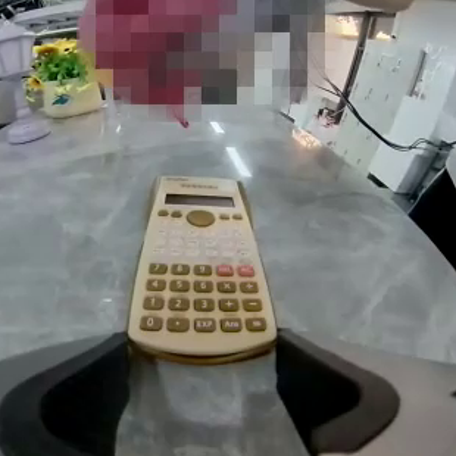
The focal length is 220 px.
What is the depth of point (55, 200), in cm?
18.7
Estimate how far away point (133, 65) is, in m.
0.09
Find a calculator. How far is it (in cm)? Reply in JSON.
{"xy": [202, 306], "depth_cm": 10.3}
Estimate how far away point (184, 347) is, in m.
0.09
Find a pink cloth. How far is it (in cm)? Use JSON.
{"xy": [146, 24], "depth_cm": 7.7}
